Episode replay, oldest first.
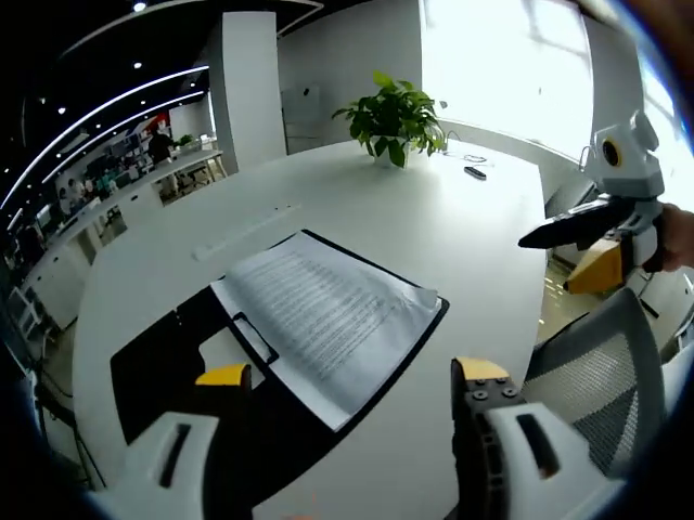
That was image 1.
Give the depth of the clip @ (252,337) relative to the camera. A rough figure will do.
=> 0.26 m
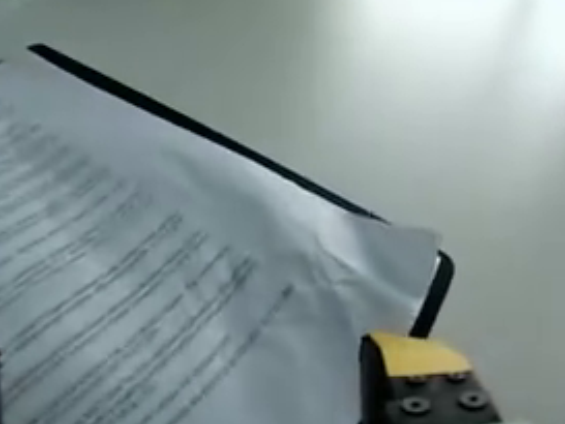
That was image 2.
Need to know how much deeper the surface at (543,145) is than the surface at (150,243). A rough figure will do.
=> 0.10 m
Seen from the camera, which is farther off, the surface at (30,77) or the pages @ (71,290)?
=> The surface at (30,77)
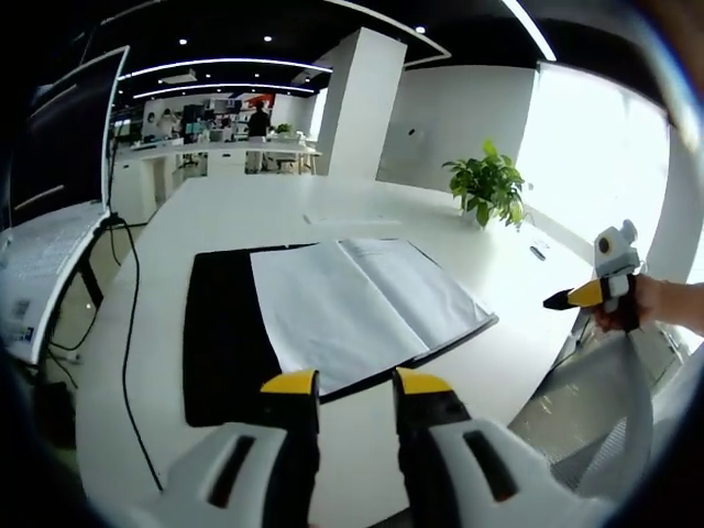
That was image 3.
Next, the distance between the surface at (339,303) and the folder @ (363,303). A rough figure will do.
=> 0.04 m
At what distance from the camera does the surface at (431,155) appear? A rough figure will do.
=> 2.87 m
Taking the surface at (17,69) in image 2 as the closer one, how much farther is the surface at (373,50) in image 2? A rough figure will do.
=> 0.08 m
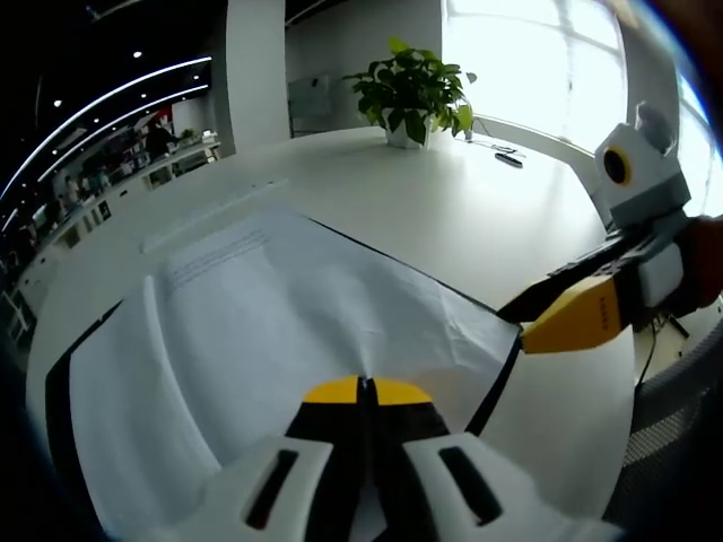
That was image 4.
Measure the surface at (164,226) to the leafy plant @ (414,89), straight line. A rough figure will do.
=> 0.67 m
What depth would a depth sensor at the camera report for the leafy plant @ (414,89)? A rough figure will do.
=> 0.49 m
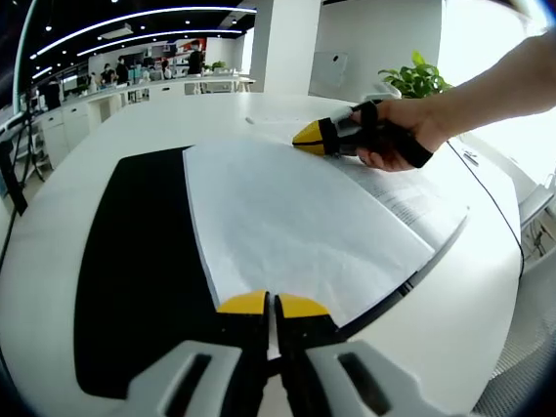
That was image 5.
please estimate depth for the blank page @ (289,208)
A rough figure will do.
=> 0.19 m
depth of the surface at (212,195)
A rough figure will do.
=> 0.20 m
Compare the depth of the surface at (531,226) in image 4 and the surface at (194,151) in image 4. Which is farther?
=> The surface at (194,151) in image 4
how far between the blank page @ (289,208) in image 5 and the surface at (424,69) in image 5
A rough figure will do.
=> 0.93 m
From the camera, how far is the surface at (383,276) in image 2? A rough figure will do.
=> 0.17 m
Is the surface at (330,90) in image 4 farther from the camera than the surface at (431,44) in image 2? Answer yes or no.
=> Yes
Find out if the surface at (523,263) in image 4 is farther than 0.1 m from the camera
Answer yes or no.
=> Yes
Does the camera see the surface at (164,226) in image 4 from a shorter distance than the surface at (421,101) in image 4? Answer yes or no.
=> Yes
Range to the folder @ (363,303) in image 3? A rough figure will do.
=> 0.34 m
